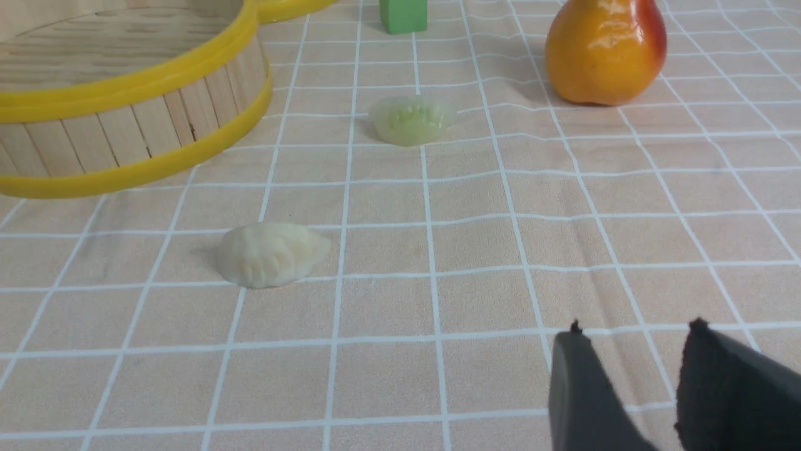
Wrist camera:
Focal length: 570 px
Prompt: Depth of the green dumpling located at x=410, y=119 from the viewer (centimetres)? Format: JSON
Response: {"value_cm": 37.5}

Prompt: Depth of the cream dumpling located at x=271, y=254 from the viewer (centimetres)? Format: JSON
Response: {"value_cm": 28.3}

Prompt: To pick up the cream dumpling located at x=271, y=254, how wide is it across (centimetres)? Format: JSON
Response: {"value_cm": 3.3}

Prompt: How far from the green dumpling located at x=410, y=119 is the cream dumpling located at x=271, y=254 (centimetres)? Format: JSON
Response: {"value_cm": 14.3}

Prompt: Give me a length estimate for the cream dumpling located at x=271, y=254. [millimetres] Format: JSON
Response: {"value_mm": 60}

